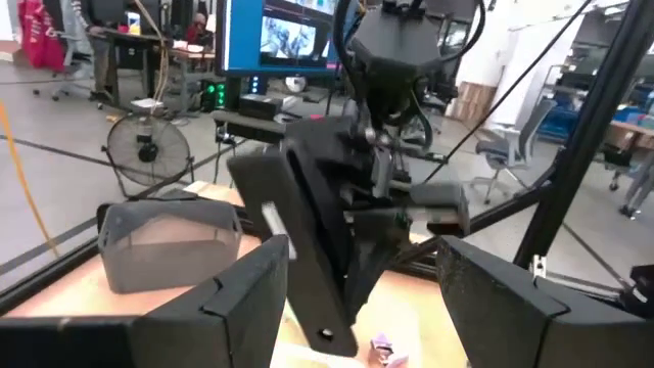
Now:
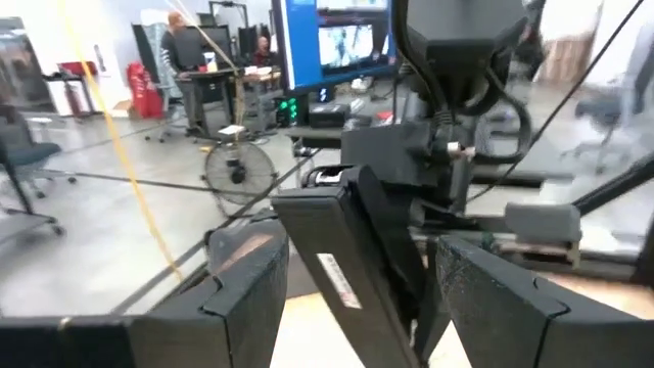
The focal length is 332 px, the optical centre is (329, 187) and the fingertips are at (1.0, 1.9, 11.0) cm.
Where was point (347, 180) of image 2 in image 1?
[288, 149]
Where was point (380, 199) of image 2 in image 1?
[313, 174]
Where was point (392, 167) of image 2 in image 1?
[324, 146]
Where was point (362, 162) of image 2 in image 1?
[298, 138]
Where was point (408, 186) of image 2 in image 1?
[337, 164]
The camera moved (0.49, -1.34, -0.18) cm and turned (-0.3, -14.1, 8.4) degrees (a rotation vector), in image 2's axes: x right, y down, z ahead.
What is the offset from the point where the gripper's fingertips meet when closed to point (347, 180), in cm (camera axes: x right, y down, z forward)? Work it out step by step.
In image 1: (288, 149)
Lens distortion: small
With the camera's turn undone = (288, 149) rotated by (0.3, 14.1, -8.4) degrees = (365, 148)
Disparity in y = 148 - 180 = -32 px
Pixels from centre = 148 - 187 = -39 px
Depth = (focal length * move down - pixels from centre * move ahead) / disparity = (332 * (-1.34) - (-39) * (-0.18)) / (-32) = (-444.88 - 7.02) / (-32) = -451.9 / (-32) = 14.1 cm
Right of the camera = (x - centre x) * depth / focal length = (347 - 329) * 14.1 / 332 = 0.8 cm
Down from the camera = (y - centre y) * depth / focal length = (180 - 187) * 14.1 / 332 = -0.3 cm
Offset = (right, down, depth) - fingertips = (0.8, -0.3, 14.1) - (1.0, 1.9, 11.0) = (-0.2, -2.2, 3.1) cm
Between the fingers? no
